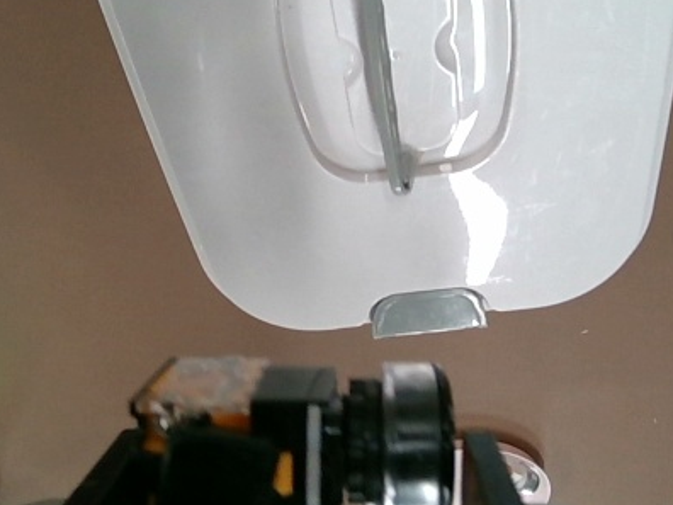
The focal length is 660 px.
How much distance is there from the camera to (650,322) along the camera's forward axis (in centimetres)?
58.6

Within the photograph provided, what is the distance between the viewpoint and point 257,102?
292 millimetres

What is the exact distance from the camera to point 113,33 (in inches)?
10.81

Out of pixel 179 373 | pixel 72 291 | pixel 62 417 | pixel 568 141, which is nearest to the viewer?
pixel 179 373

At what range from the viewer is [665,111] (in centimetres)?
29.0

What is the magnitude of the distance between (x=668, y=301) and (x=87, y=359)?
0.54m

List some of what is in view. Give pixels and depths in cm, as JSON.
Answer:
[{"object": "switch", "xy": [327, 448], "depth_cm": 14.4}]

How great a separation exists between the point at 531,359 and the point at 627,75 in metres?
0.39

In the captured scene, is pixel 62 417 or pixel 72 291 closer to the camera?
pixel 72 291

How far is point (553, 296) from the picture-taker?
1.185ft

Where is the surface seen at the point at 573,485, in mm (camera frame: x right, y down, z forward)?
(272, 266, 755)

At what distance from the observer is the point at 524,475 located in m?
0.71

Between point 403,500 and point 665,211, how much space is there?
0.45m

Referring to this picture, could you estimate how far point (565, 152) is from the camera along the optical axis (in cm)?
30.4

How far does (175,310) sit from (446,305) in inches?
12.04

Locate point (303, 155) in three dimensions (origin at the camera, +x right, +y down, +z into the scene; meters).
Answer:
(-0.015, -0.045, 0.308)

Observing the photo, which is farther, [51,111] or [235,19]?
[51,111]

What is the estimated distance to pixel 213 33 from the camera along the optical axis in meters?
0.27
